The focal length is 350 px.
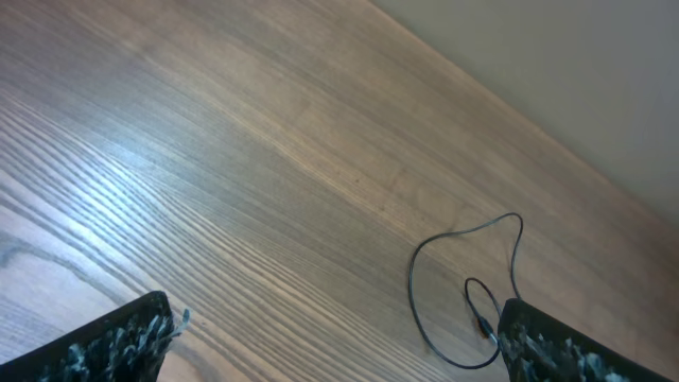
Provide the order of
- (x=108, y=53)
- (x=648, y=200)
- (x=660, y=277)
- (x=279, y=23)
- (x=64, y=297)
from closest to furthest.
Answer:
(x=64, y=297)
(x=108, y=53)
(x=279, y=23)
(x=660, y=277)
(x=648, y=200)

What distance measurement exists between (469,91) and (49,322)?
0.68 meters

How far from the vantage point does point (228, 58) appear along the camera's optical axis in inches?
18.69

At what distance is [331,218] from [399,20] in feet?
1.41

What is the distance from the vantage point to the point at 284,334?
365mm

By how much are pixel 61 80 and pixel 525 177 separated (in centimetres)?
68.9

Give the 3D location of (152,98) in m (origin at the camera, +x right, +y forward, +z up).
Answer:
(-0.227, 0.412, 0.112)

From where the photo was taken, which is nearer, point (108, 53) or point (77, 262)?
point (77, 262)

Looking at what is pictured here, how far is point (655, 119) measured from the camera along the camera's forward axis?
0.60m

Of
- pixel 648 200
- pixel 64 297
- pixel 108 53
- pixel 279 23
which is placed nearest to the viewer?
pixel 64 297

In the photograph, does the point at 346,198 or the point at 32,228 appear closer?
the point at 32,228

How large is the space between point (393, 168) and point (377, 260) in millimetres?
142

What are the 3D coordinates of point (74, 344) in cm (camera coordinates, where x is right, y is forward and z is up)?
(-4.9, 6.3, -2.8)

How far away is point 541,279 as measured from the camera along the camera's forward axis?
0.53 m

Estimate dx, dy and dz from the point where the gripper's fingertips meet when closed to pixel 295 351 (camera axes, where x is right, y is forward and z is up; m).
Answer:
(-0.047, 0.267, -0.136)

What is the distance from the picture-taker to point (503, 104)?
0.67 metres

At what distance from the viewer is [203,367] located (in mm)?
328

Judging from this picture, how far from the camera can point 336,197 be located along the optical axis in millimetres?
452

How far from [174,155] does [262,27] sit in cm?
25.3

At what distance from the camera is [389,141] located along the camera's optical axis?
1.719 ft

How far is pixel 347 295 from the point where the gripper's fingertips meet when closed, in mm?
324

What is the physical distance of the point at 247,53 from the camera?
0.49 meters

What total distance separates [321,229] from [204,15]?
35.1 cm

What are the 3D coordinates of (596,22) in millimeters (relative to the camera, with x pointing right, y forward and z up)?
(397, 528, 261)

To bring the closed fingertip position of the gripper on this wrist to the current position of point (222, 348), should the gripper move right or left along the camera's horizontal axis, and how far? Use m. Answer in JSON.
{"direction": "left", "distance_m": 0.116}

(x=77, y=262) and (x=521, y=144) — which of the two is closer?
(x=77, y=262)

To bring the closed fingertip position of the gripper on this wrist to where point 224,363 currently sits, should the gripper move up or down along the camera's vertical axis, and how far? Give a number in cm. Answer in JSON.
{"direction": "down", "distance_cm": 13.5}
